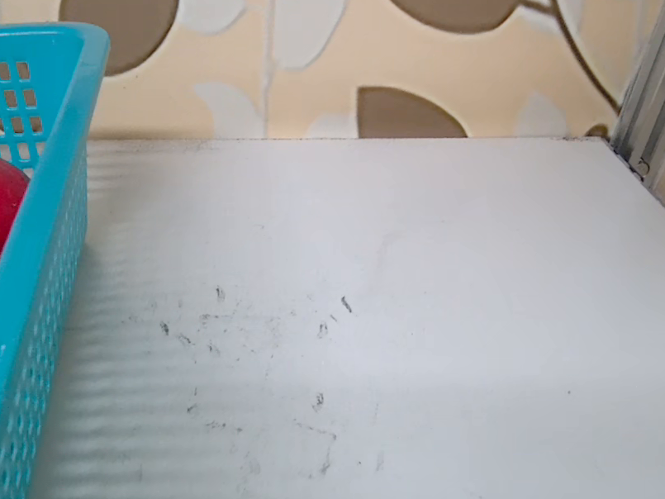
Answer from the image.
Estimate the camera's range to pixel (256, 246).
344 mm
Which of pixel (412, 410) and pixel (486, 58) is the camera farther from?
pixel (486, 58)
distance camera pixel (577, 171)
435 mm
